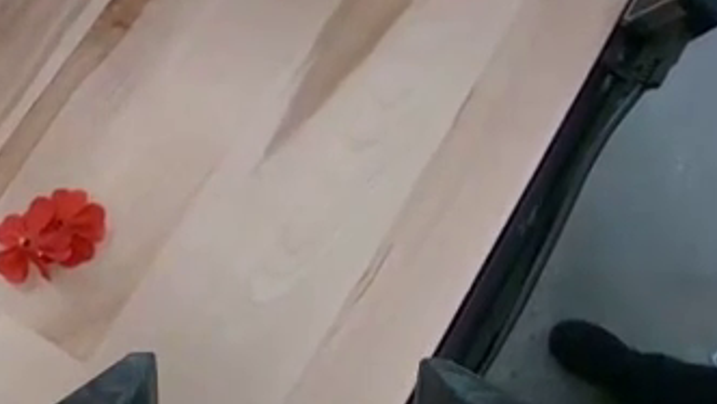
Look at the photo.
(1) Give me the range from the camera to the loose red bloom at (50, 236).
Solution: 11.6 in.
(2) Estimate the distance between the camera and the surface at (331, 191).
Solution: 13.9 in.
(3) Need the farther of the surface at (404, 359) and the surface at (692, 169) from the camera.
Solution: The surface at (692, 169).
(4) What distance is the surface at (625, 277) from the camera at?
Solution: 54.7 in.
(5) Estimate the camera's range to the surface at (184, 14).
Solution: 13.6 in.
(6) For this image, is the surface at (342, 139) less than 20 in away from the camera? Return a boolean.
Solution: True
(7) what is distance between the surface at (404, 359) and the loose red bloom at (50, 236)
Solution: 7.1 in.
